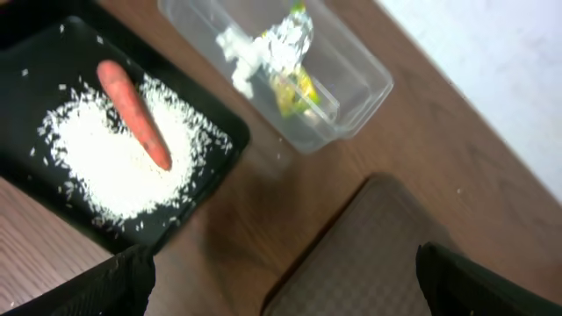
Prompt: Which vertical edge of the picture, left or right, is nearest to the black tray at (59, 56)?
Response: left

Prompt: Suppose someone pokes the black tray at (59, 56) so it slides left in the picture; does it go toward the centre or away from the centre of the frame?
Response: away from the centre

